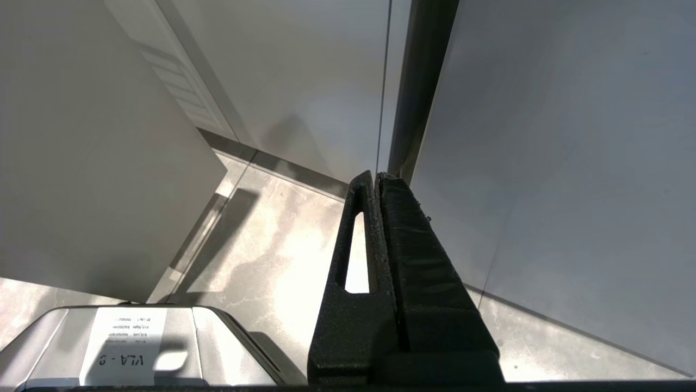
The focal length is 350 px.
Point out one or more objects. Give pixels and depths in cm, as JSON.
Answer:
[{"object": "cabinet doors", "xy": [544, 163], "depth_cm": 28.6}]

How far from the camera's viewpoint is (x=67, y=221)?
43.8cm

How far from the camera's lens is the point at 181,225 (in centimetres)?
67.7

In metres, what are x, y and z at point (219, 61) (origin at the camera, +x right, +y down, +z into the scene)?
(-0.190, -0.202, 0.513)

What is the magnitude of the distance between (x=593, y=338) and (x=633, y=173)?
0.574 metres

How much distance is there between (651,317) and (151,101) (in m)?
0.740

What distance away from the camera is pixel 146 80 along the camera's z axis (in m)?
0.474

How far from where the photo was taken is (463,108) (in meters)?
0.274

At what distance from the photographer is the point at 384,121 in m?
0.485

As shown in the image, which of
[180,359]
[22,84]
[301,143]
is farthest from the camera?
[301,143]

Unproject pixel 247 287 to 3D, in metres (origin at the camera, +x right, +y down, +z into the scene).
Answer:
(-0.218, 0.190, 0.753)

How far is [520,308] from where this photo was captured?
27.63 inches

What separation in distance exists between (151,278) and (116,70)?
38.0cm

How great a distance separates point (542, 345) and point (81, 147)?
0.829 meters

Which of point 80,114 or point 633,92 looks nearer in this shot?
point 633,92

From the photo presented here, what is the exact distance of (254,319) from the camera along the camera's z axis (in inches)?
28.61

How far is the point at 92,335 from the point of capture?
479 millimetres
